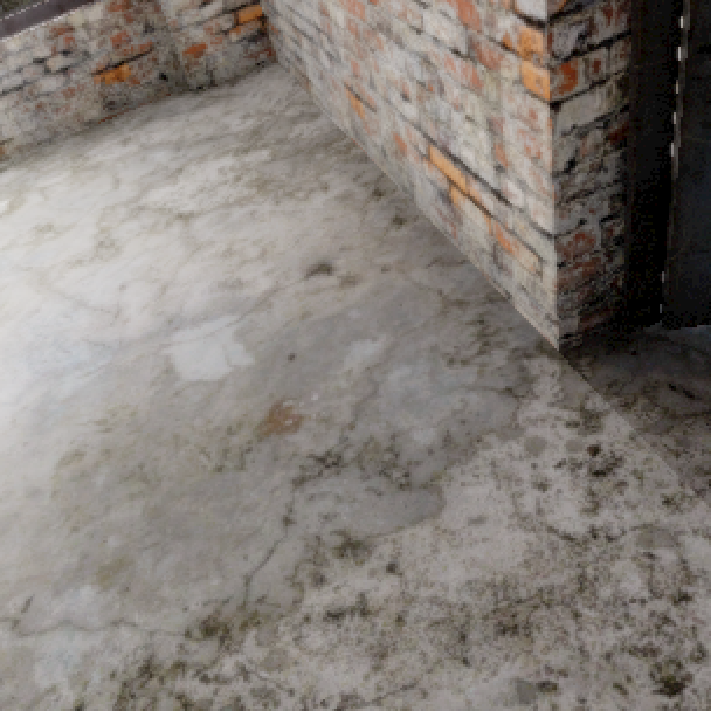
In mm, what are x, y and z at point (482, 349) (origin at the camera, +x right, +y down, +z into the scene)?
(386, -10, 2524)

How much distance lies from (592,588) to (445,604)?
0.33 m

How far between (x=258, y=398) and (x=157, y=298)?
93 centimetres

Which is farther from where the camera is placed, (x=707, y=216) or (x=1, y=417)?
(x=1, y=417)

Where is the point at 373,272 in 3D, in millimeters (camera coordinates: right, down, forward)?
(44, -315, 2997)

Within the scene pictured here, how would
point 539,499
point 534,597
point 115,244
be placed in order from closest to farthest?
point 534,597
point 539,499
point 115,244

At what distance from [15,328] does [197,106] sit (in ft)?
7.54

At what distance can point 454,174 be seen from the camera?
2.74m

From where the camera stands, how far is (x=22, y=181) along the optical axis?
469cm

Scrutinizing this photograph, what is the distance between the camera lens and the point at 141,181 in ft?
13.8

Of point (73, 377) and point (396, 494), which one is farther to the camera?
point (73, 377)

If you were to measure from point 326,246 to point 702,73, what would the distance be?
1.58 metres

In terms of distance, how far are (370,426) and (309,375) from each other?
355mm

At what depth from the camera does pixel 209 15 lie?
193 inches

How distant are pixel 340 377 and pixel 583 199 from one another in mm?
904

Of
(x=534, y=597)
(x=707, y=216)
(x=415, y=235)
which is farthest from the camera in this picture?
(x=415, y=235)

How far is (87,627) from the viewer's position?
194 cm

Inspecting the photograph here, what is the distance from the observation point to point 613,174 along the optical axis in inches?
84.0

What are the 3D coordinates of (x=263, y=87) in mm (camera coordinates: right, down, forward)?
(-628, -1703, 4882)

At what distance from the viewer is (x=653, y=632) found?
5.61ft

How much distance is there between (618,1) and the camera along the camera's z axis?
6.12 ft

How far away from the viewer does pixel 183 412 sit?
8.44 ft
